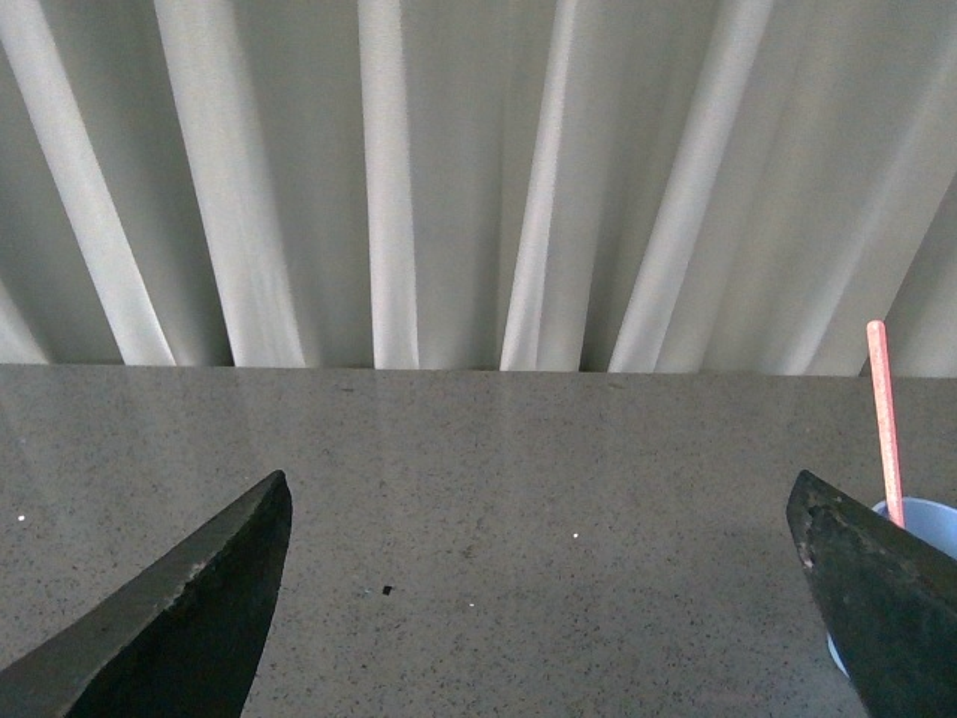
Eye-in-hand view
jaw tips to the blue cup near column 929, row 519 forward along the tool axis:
6.2 inches
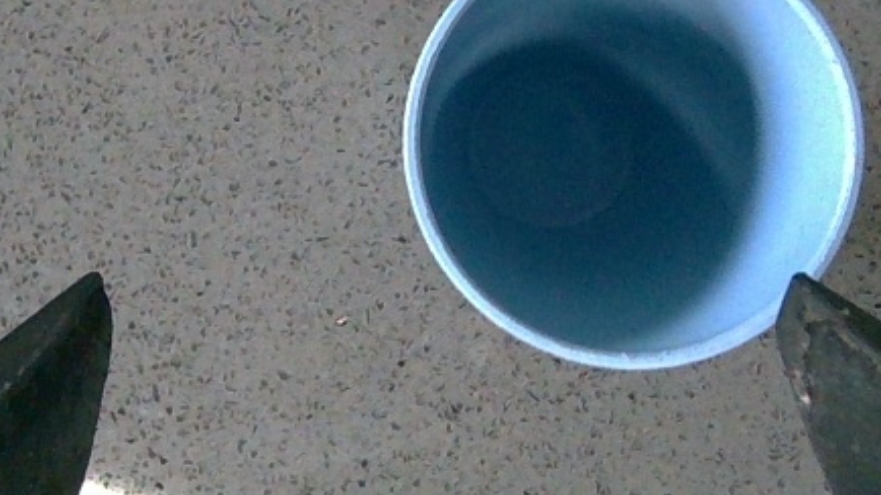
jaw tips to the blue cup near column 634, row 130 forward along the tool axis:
5.0 inches
